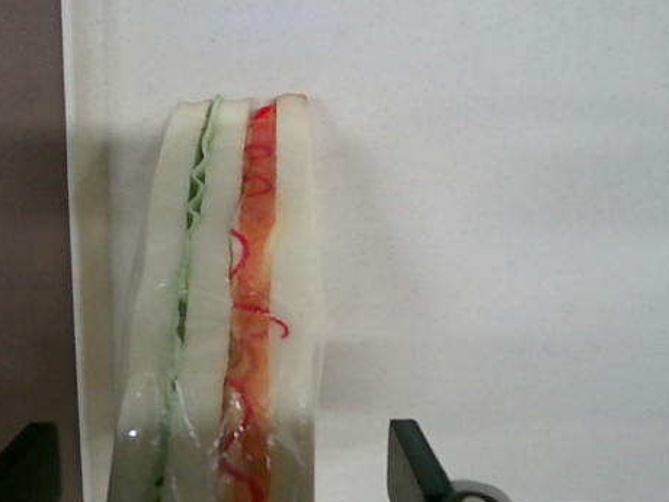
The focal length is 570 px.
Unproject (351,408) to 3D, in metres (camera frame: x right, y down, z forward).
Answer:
(0.007, 0.066, 0.239)

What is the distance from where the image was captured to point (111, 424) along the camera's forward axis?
0.23 meters

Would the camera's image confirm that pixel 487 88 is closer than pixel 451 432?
Yes

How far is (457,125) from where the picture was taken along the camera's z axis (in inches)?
8.27

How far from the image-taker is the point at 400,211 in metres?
0.22

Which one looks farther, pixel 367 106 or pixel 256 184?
pixel 367 106

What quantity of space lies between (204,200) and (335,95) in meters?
0.06

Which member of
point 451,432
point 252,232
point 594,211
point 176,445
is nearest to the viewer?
point 176,445

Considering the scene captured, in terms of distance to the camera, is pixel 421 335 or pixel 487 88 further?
pixel 421 335

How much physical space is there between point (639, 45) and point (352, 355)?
156mm

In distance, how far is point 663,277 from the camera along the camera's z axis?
0.23m

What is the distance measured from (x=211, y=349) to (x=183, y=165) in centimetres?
6.9

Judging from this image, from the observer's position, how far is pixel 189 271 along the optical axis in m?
0.16

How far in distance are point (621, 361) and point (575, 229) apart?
0.06 metres

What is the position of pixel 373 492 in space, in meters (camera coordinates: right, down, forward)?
(0.017, 0.108, 0.252)

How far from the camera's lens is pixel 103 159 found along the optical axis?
0.664 feet

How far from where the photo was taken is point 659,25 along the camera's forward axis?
0.677 feet

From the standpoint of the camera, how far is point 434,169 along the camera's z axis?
8.42 inches

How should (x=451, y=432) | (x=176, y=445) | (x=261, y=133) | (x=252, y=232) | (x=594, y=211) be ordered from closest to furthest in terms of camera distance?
(x=176, y=445)
(x=252, y=232)
(x=261, y=133)
(x=594, y=211)
(x=451, y=432)

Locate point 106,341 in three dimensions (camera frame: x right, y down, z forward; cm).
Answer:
(-9.2, 3.6, 22.1)

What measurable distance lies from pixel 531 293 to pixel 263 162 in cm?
12.1

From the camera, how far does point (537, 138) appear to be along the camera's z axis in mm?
214
